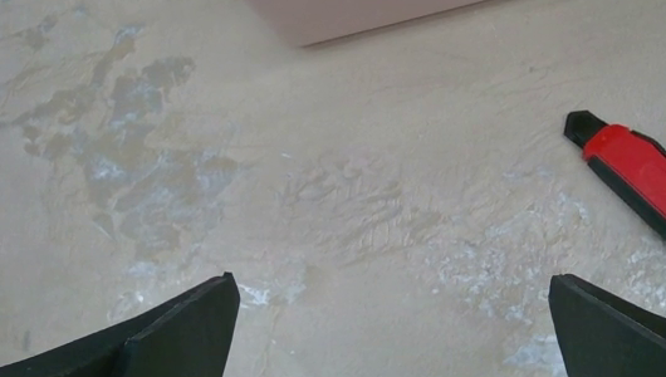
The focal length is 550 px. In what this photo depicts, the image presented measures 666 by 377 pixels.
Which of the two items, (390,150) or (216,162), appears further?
(216,162)

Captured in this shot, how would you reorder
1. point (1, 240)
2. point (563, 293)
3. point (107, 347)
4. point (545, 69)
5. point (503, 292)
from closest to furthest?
point (107, 347) < point (563, 293) < point (503, 292) < point (545, 69) < point (1, 240)

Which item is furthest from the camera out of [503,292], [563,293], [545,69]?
[545,69]

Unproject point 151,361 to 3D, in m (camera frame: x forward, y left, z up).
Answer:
(0.101, 0.031, -0.030)

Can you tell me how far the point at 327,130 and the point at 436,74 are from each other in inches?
2.94

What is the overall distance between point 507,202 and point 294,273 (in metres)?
0.125

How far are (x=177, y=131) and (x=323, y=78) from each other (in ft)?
0.328

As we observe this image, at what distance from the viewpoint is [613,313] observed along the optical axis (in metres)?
0.101

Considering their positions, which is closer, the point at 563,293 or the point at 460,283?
the point at 563,293

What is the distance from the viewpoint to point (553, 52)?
0.307m

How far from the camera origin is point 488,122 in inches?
12.08

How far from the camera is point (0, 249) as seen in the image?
37.3 cm

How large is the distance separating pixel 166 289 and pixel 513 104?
0.228 meters

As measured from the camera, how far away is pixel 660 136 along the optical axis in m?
0.278

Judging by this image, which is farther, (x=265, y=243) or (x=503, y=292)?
(x=265, y=243)

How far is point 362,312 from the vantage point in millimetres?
298

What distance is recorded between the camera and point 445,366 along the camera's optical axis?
279 mm

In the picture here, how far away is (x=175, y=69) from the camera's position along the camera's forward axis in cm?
37.7

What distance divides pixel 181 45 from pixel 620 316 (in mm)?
346

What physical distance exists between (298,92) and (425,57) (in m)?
0.083

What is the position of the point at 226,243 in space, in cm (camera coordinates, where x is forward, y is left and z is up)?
(33.2, 6.1, -3.1)

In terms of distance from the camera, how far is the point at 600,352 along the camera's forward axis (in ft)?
0.355

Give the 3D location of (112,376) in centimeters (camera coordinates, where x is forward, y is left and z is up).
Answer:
(8.8, 3.3, -2.8)
